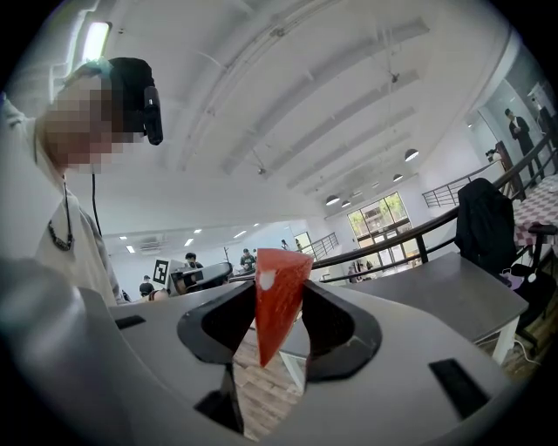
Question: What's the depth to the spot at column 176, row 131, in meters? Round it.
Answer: 1.7

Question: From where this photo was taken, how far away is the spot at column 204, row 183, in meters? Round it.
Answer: 2.9

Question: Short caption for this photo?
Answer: Gripper holding a reddish wedge-shaped object

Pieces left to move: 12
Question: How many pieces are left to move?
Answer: 12 pieces

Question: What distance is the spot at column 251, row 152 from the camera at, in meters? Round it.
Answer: 3.1

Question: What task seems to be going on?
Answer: Picking up or moving a reddish object

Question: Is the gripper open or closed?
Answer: It is closed on an object.

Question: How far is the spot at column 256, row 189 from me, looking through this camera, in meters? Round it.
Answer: 4.3

